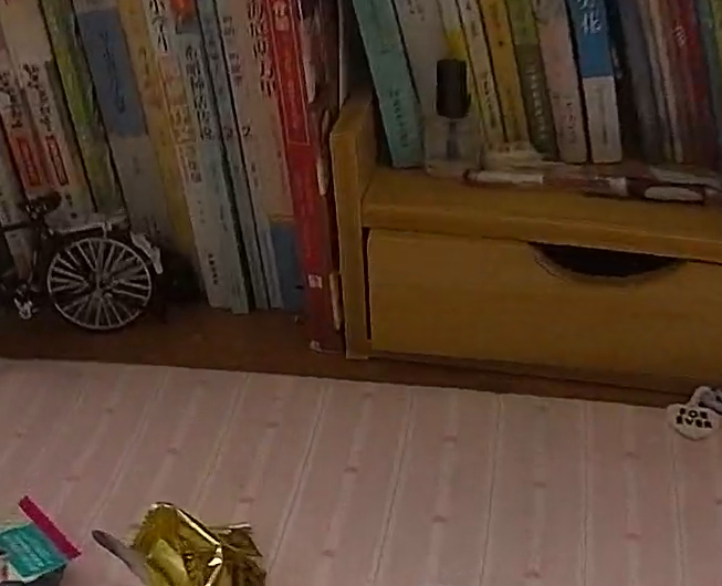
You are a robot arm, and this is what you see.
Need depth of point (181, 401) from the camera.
About 41.7 centimetres.
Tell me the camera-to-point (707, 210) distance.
About 38.5 centimetres.
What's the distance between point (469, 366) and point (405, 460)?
About 7.4 centimetres.
